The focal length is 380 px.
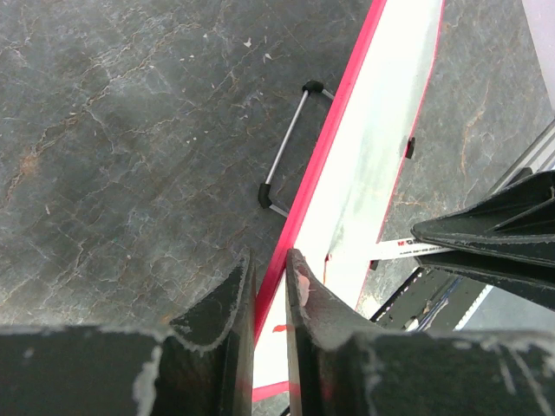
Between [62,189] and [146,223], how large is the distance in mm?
71

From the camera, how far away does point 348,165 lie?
0.207 m

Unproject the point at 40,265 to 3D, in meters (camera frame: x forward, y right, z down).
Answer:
(0.283, -0.181, 0.044)

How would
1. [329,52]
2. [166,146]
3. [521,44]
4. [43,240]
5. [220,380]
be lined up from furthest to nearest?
[521,44], [329,52], [166,146], [43,240], [220,380]

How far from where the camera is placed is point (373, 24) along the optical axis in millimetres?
179

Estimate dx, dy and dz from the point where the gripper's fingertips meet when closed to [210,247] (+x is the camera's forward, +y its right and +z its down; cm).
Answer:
(20.7, -6.1, 1.8)

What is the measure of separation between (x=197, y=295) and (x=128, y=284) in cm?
6.3

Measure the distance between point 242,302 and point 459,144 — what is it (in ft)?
1.887

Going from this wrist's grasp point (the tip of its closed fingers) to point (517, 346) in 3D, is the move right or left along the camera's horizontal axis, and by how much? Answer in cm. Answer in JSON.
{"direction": "right", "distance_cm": 2.5}

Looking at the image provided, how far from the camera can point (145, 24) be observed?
0.328 m

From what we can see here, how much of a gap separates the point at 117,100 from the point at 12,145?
0.281 feet

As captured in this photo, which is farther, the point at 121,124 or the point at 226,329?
the point at 121,124

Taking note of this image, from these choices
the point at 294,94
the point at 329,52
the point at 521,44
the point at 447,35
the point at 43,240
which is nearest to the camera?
the point at 43,240

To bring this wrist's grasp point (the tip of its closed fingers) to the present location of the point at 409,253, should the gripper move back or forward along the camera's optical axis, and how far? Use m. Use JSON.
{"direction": "forward", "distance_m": 0.056}

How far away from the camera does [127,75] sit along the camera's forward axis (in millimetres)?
320

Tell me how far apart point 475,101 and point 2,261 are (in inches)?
25.63

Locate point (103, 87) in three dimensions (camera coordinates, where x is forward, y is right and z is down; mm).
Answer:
(309, -144, -100)

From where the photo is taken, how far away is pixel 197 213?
0.351m

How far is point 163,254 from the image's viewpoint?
0.333 metres

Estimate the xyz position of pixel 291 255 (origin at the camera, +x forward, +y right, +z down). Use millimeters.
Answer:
(134, 5, 17)

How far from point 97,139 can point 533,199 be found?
30.9cm

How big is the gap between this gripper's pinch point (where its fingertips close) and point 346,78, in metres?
0.089

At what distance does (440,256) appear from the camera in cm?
20.1

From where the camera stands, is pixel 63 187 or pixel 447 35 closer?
pixel 63 187

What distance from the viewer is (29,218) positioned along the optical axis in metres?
0.280

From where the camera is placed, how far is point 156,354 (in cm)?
3.9

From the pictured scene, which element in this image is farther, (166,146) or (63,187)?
(166,146)
